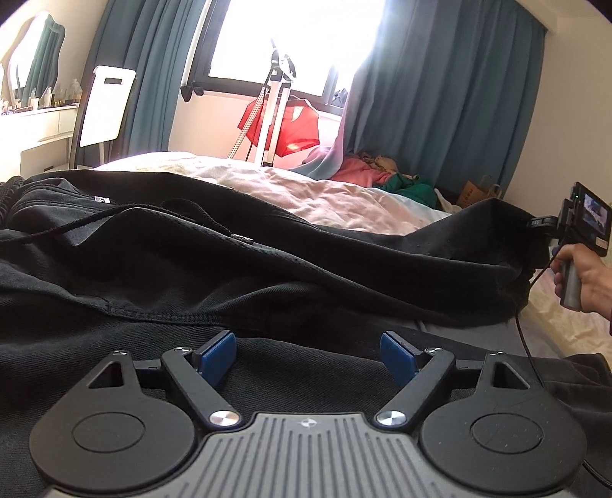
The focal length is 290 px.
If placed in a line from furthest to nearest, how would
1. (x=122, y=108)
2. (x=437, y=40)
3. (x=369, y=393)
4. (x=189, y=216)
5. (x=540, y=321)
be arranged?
(x=437, y=40) > (x=122, y=108) > (x=540, y=321) > (x=189, y=216) > (x=369, y=393)

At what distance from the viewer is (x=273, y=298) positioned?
0.644 ft

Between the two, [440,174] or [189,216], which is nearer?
[189,216]

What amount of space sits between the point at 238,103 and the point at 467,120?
1.493m

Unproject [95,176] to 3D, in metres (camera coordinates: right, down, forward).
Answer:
(-0.271, -0.114, 0.277)

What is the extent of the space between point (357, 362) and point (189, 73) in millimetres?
1959

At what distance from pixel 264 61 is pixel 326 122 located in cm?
60.5

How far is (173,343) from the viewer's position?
14.6 cm

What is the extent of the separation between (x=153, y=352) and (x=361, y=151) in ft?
5.309

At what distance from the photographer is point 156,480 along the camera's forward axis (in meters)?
0.037

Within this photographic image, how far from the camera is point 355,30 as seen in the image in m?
1.372

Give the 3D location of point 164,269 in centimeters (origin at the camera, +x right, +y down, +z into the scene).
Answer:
(-11.0, 0.2, 20.1)

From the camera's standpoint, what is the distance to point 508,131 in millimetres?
1556

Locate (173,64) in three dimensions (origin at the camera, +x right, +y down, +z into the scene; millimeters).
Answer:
(-795, -1189, 1238)

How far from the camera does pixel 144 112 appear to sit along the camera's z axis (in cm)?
133.5

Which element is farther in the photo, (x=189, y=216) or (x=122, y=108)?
(x=122, y=108)

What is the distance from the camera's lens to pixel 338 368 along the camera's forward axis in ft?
0.503

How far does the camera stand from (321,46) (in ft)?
4.760

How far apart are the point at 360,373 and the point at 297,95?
1.842 metres

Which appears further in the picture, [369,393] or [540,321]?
[540,321]

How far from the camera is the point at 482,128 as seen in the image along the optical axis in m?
1.552

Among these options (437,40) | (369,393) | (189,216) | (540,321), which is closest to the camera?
(369,393)

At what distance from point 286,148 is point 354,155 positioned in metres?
0.378
